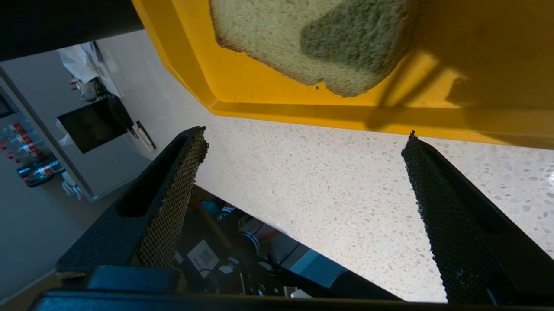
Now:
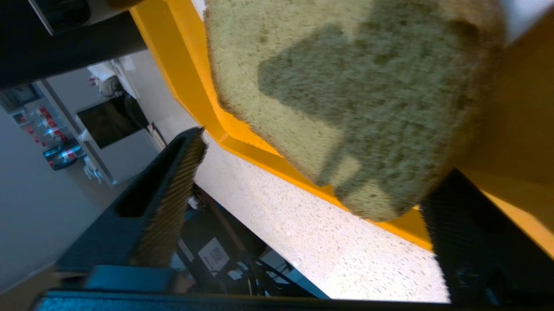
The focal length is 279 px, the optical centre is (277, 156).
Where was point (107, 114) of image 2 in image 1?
[89, 119]
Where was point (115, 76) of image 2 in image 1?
[98, 77]
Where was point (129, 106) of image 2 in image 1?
[113, 108]
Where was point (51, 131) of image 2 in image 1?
[26, 146]
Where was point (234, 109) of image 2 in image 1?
[232, 41]
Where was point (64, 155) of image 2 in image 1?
[40, 171]
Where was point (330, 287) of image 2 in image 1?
[323, 241]
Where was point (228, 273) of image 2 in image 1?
[219, 268]
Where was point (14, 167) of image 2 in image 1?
out of view
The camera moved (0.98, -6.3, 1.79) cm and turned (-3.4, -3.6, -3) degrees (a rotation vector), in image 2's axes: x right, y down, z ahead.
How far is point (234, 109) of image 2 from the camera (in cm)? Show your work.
Match in image 1: (232, 41)
Lens distortion: small
Corrected for the turn = (232, 41) rotated by (3.4, 3.6, 3) degrees = (255, 20)
Parallax in y = 20 - 109 = -89 px
Pixels from centre = 20 - 156 = -136 px
Depth = (focal length * move down - pixels from centre * move ahead) / parallax = (279 * (-6.3) - (-136) * 1.79) / (-89) = (-1757.7 - (-243.44)) / (-89) = -1514.26 / (-89) = 17.0 cm
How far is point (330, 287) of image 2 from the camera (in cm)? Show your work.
Match in image 1: (323, 241)
Lens distortion: small
Corrected for the turn = (323, 241) rotated by (3.4, 3.6, 3) degrees = (336, 227)
Parallax in y = 227 - 287 = -60 px
Pixels from centre = 227 - 156 = 71 px
Depth = (focal length * move down - pixels from centre * move ahead) / parallax = (279 * (-6.3) - 71 * 1.79) / (-60) = (-1757.7 - 127.09) / (-60) = -1884.79 / (-60) = 31.4 cm
